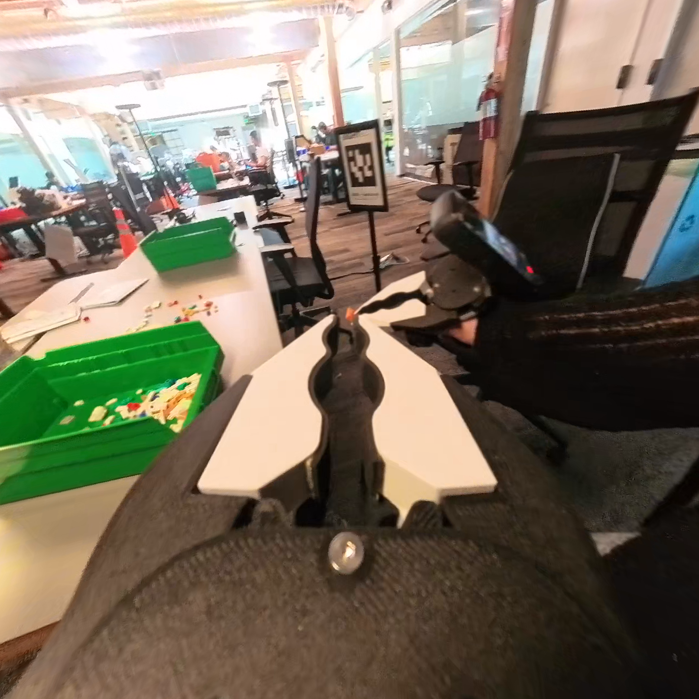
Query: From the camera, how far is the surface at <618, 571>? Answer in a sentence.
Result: Its depth is about 0.312 metres.
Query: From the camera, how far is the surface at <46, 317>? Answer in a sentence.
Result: Its depth is about 0.854 metres.
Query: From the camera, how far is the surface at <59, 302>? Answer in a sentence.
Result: Its depth is about 0.955 metres.
